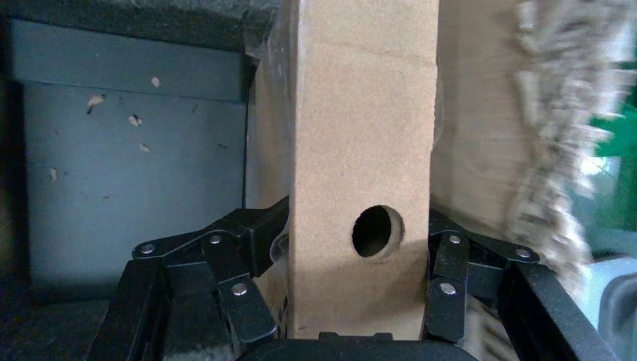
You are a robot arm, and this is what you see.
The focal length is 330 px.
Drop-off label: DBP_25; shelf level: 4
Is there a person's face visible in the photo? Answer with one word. No
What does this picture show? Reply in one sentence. A black two-sided gripper is positioned around a brown cardboard box with a round hole in it, beside a dark grey bin.
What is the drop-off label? The drop-off label is DBP_25.
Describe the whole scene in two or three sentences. A black gripper with visible screws reaches in from the bottom of the view, with its fingers on either side of a brown cardboard box that has a round hole. To the left is a dark grey surface with a few small pale scraps on it. To the right are more cardboard with a ragged, torn-looking edge and some blurry green and pale grey things.
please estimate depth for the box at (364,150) Looks like 10.8 cm.
